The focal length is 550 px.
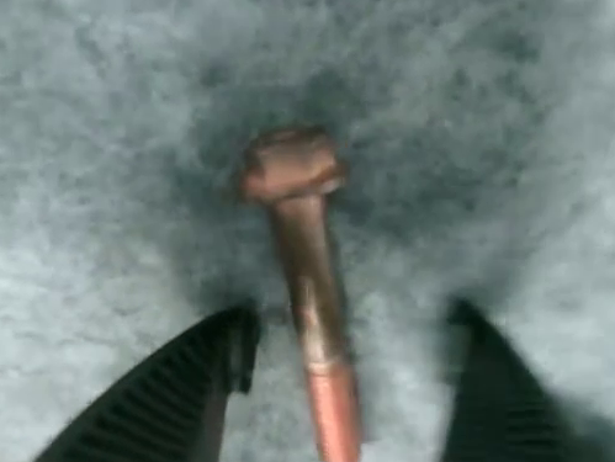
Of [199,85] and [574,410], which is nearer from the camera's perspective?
[199,85]

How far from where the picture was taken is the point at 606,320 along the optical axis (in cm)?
12.3

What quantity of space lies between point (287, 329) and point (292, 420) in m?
0.024

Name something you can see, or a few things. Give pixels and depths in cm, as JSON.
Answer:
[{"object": "copper bolt", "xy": [308, 269], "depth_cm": 11.0}]

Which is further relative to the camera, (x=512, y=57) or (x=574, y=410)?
(x=574, y=410)

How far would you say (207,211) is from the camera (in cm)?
11.2

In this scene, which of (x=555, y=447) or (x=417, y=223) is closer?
(x=555, y=447)

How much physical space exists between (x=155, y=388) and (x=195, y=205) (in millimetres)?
36

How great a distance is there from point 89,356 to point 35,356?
12 millimetres

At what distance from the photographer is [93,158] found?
0.108 meters

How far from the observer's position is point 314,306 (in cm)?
11.3

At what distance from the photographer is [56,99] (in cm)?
10.3

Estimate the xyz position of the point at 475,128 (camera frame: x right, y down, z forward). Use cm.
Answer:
(3.2, -2.0, 10.7)

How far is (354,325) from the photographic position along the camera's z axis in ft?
0.404

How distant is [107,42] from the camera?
0.328ft

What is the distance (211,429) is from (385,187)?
55mm

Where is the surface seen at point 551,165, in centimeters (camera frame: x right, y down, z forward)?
(4.8, -1.3, 11.0)

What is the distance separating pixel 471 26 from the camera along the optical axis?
3.94 inches
